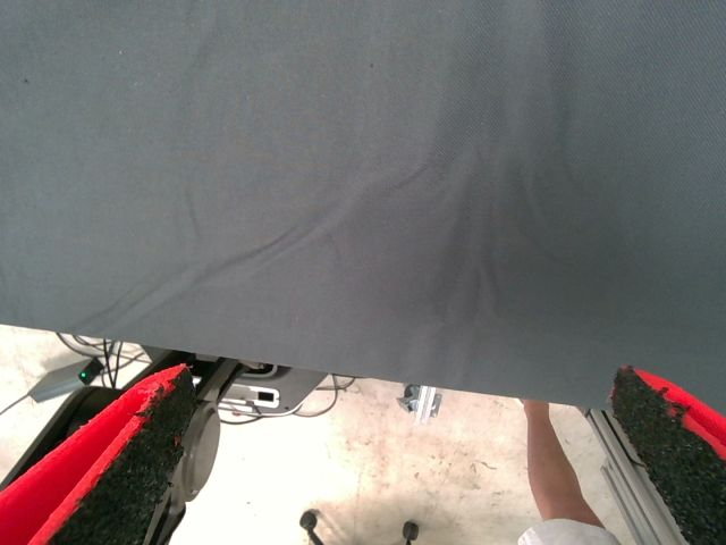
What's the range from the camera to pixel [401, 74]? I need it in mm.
192 millimeters
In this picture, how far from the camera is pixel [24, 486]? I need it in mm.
62 millimeters
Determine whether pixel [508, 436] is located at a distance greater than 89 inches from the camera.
No
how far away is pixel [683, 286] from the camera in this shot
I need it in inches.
9 inches
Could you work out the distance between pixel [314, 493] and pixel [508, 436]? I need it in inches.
32 inches
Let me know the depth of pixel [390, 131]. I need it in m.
0.20 meters
